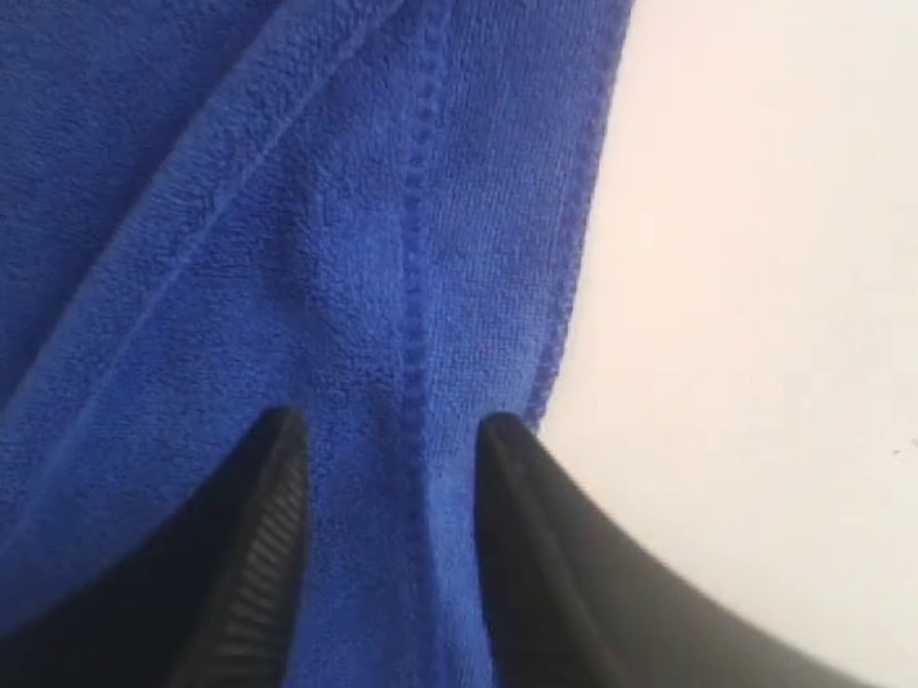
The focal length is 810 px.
Advance the TCP 0.023 m along its approach direction: would it remain short of the blue towel at column 212, row 160?
(A) Yes
(B) No
Answer: (A) Yes
State the up/down offset of the blue towel at column 212, row 160 from the gripper's pointing line in the gripper's frame.
(A) up: 0.04 m
(B) down: 0.04 m
Answer: (A) up: 0.04 m
Is the blue towel at column 212, row 160 on the left or right of the gripper as seen in the photo?
(A) right
(B) left
Answer: (B) left
